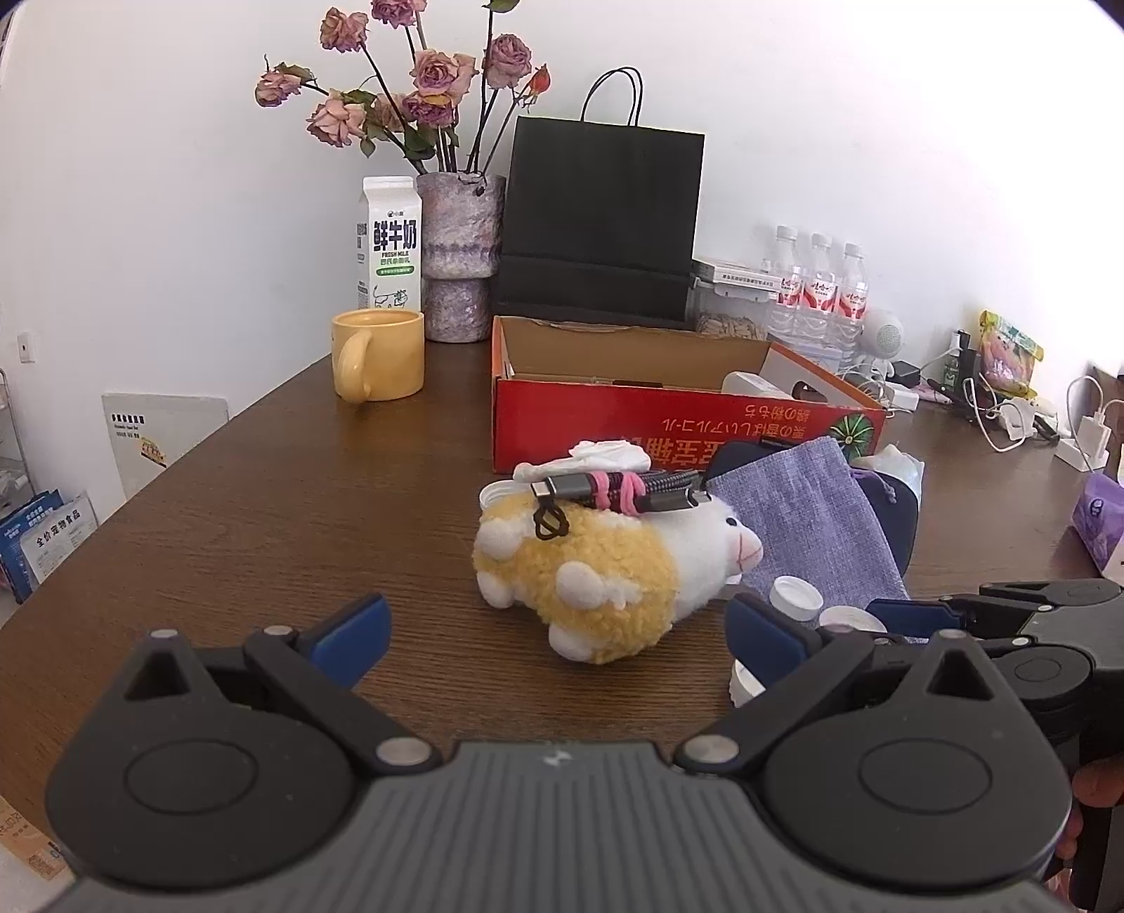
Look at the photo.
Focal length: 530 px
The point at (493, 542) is 4 centimeters above the work surface.
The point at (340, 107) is 32 centimeters above the work surface.
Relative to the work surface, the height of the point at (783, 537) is 3 centimeters.
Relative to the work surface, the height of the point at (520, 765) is 12 centimeters.
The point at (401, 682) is 0 centimeters above the work surface.
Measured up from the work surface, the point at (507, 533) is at 5 centimeters.
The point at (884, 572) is 2 centimeters above the work surface.
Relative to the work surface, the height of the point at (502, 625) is 0 centimeters.
